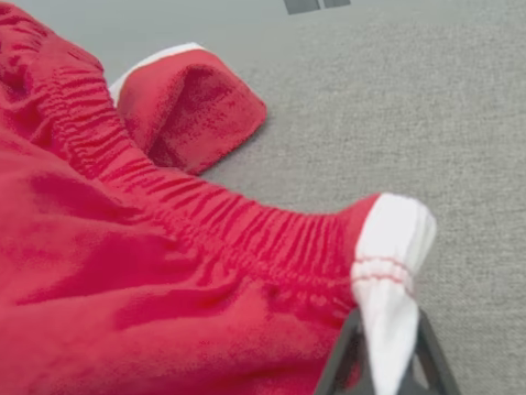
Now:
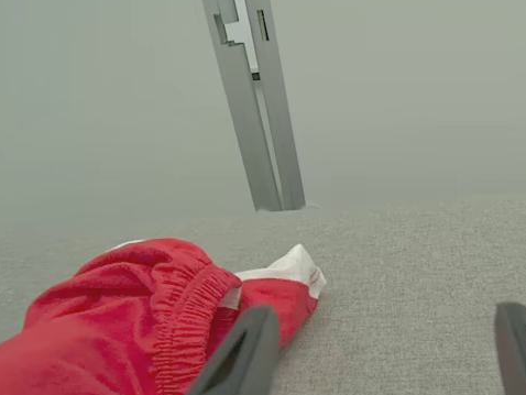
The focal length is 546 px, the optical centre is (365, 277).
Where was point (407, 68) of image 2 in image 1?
out of view
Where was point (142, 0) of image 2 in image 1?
out of view
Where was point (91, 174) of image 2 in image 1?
out of view
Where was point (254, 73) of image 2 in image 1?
out of view
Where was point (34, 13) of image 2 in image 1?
out of view
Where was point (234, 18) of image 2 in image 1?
out of view
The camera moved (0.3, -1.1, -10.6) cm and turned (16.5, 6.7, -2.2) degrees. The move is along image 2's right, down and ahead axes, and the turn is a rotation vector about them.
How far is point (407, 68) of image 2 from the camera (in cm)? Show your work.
In image 1: out of view, so can't triangulate
Depth by eye ≈ 68.0 cm
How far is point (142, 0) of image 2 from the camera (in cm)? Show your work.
In image 1: out of view, so can't triangulate
Depth by eye ≈ 65.9 cm
